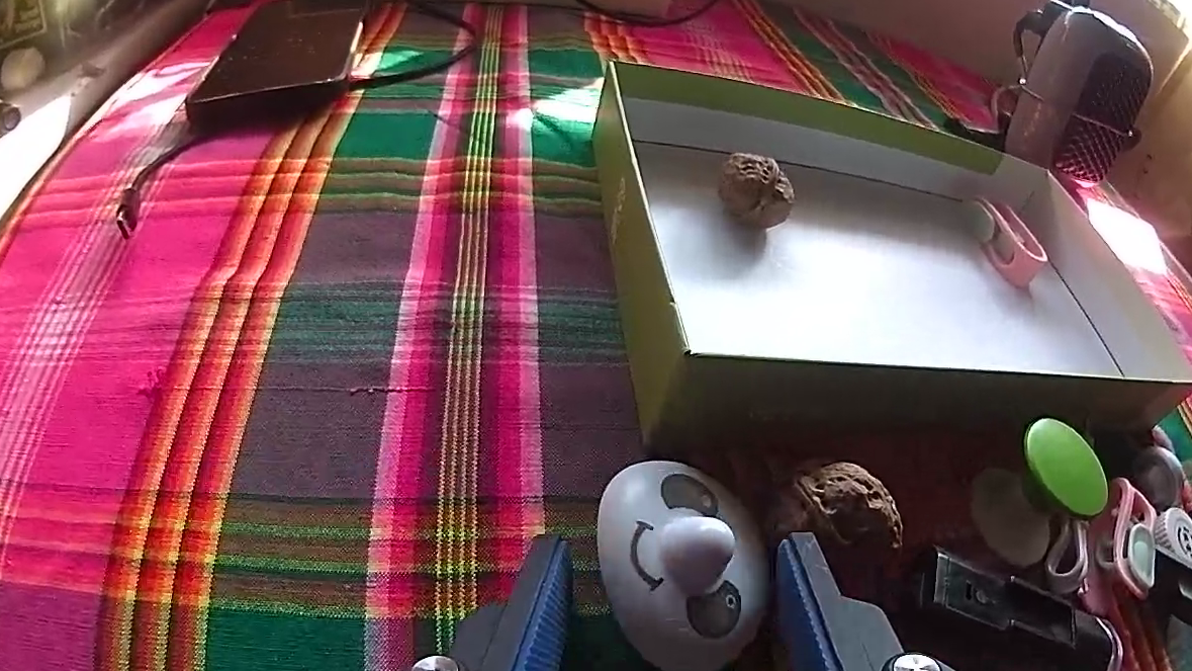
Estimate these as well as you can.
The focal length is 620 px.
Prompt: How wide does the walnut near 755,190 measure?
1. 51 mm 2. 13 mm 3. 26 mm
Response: 3. 26 mm

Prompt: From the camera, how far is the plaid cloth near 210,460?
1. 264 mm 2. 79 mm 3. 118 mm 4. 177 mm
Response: 3. 118 mm

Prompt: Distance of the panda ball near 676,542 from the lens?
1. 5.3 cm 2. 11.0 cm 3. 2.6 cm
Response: 2. 11.0 cm

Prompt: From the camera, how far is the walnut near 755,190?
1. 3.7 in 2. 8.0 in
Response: 2. 8.0 in

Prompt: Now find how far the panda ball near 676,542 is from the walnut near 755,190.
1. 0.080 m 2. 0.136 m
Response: 2. 0.136 m

